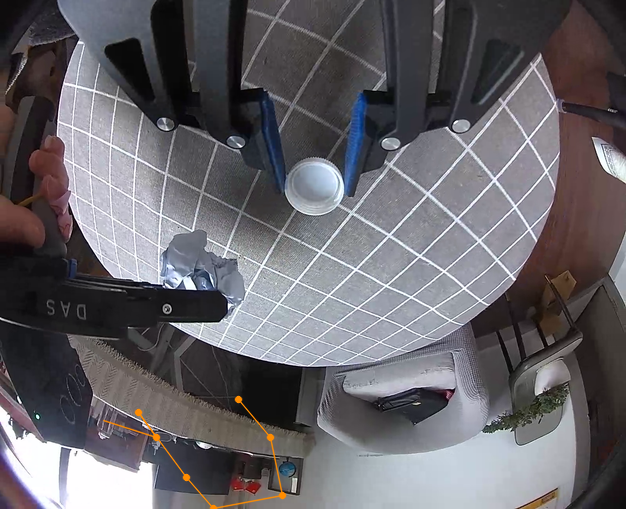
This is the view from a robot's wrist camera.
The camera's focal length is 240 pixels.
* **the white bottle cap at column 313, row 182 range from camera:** 12.2 centimeters.
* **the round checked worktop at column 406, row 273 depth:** 18.4 centimeters.
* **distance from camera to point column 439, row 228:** 15.3 centimeters.
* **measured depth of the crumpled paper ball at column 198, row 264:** 13.4 centimeters.
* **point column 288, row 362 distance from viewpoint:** 32.9 centimeters.
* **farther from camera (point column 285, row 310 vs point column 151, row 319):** Point column 285, row 310.
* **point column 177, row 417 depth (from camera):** 59.6 centimeters.
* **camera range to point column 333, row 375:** 97.1 centimeters.
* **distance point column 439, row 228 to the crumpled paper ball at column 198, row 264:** 16.1 centimeters.
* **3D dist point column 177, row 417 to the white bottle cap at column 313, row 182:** 93.5 centimeters.
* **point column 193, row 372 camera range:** 115.8 centimeters.
